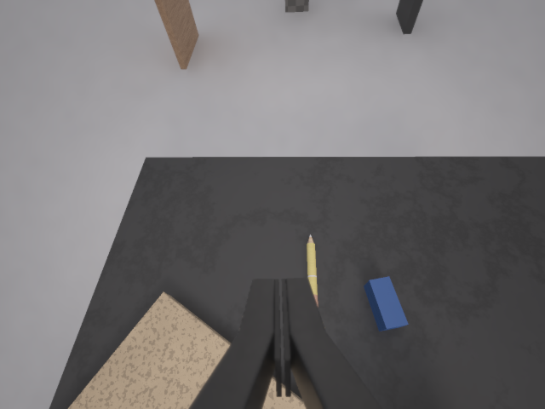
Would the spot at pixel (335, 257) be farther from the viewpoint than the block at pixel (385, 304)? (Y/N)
Y.
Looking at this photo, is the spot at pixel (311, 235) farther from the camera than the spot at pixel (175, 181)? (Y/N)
N.
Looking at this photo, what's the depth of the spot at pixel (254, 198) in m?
0.355 meters.
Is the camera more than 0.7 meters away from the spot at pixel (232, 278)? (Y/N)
N.
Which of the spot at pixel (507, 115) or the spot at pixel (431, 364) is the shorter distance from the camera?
The spot at pixel (431, 364).
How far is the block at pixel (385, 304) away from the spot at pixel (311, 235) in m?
0.108 meters.
